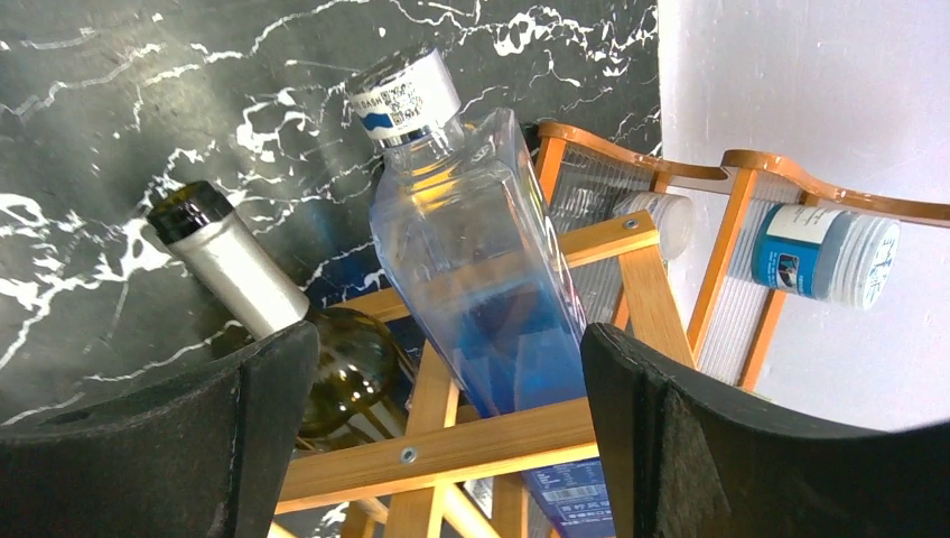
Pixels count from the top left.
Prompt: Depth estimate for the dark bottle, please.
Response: It's 0.227 m away.

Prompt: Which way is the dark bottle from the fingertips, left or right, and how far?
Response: That's 0.049 m left.

